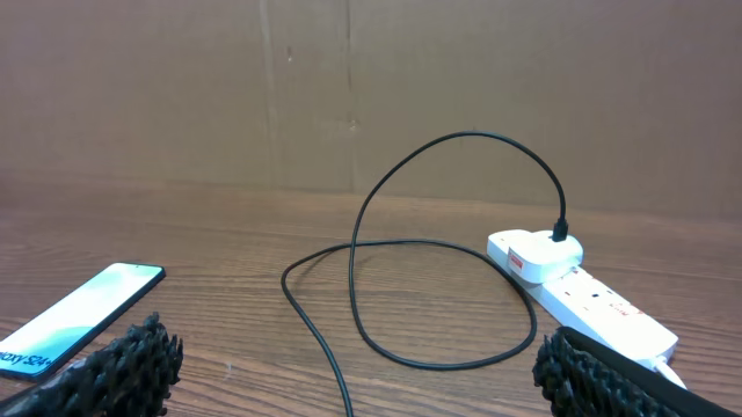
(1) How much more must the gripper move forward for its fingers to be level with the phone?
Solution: 0.178 m.
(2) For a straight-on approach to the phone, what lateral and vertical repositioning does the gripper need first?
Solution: Left 0.298 m / down 0.185 m.
